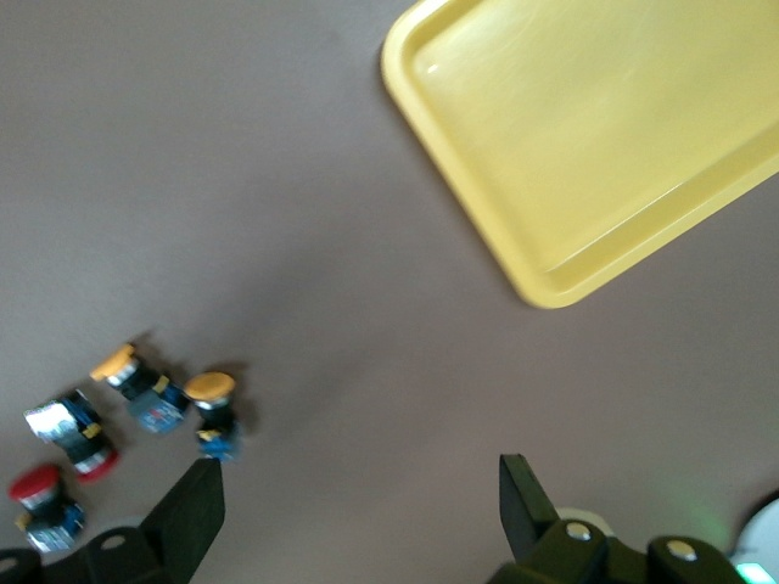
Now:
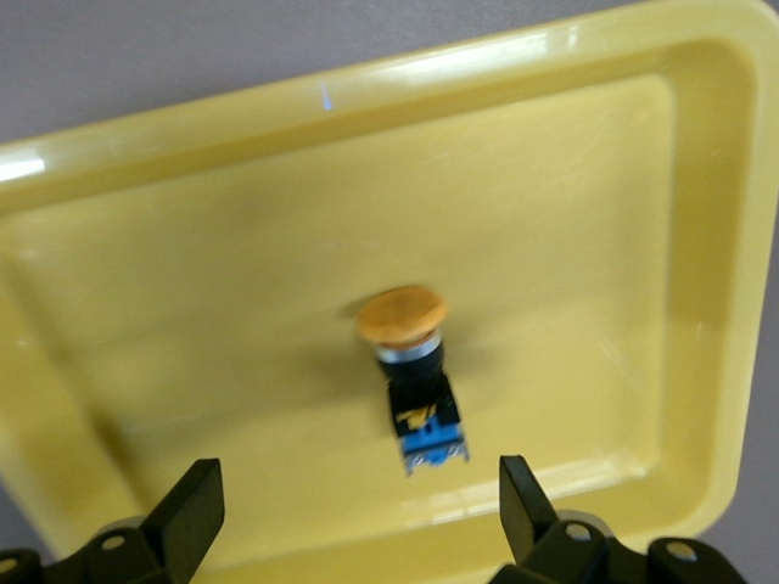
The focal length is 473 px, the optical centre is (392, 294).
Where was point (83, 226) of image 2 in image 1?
[457, 37]
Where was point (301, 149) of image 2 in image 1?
out of view
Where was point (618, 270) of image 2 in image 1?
out of view
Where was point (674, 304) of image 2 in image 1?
out of view
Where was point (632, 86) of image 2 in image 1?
out of view
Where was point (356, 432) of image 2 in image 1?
[624, 120]
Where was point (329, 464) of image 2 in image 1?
[613, 151]
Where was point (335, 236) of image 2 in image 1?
out of view
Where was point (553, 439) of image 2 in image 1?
[752, 80]
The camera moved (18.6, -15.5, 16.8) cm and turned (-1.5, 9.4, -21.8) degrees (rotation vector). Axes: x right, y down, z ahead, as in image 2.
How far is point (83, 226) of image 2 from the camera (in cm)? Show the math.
Match in image 1: (457, 37)
Lens distortion: small
Corrected for the turn = (457, 37) rotated by (1.5, -9.4, 21.8) degrees = (473, 56)
Disparity in x = 473 - 83 = 390 px
Pixels from centre = 473 - 392 = 81 px
Depth = (focal length * move right - pixels from centre * move ahead) / disparity = (473 * 18.6 - 81 * 16.8) / 390 = (8797.8 - 1360.8) / 390 = 7437 / 390 = 19.1 cm
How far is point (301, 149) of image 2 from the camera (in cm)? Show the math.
Match in image 1: out of view, so can't triangulate
Depth ≈ 18.2 cm
